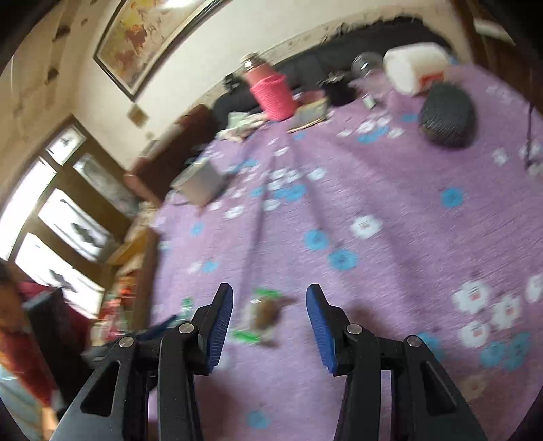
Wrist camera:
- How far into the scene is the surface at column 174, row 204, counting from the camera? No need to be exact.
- Roughly 49 centimeters.
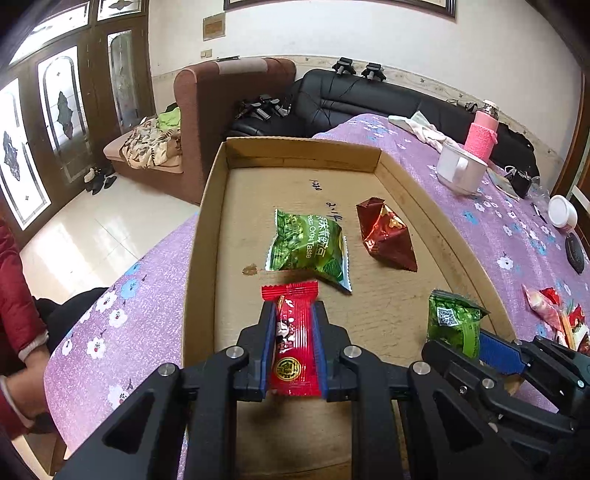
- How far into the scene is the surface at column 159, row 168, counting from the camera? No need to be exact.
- Roughly 129 centimeters.
